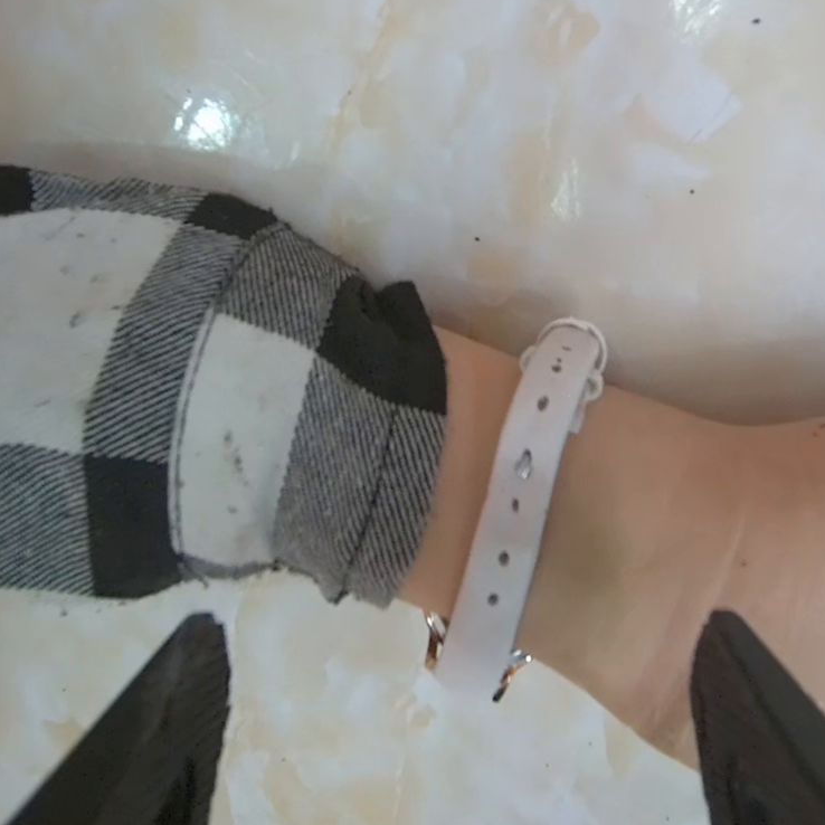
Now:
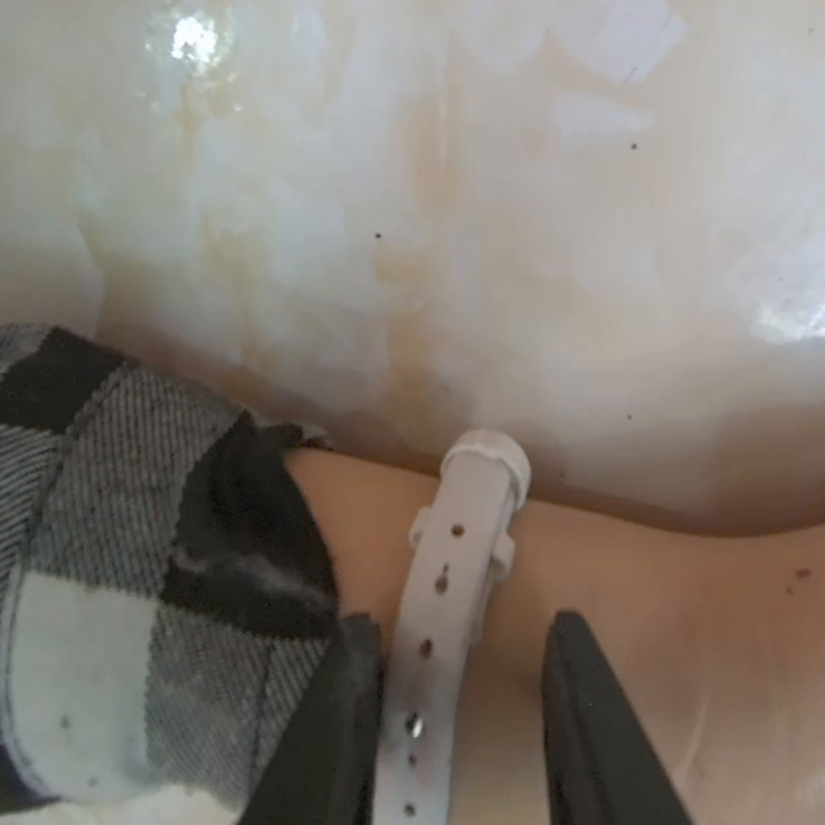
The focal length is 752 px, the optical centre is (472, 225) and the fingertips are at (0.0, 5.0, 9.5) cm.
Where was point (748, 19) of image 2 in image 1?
[789, 108]
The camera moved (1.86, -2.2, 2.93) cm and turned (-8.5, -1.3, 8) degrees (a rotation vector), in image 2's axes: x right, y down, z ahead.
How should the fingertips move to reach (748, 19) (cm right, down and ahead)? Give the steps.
Same point in image 1: (789, 108)
Lens distortion: small
Corrected for the turn = (789, 108) rotated by (8.5, 1.3, -8) degrees = (794, -59)
Shift in y = -59 - 19 = -78 px
Pixels from centre = -59 - 225 = -284 px
Depth = (focal length * move down - pixels from centre * move ahead) / shift = (752 * (-2.2) - (-284) * 2.93) / (-78) = (-1654.4 - (-832.12)) / (-78) = -822.28 / (-78) = 10.5 cm
Right of the camera ~ 3.9 cm
Down from the camera ~ -2.7 cm
From the fingertips = (right, down, depth) - fingertips = (3.9, -2.7, 10.5) - (0.0, 5.0, 9.5) = (3.9, -7.7, 1.0) cm
Between the fingers? no
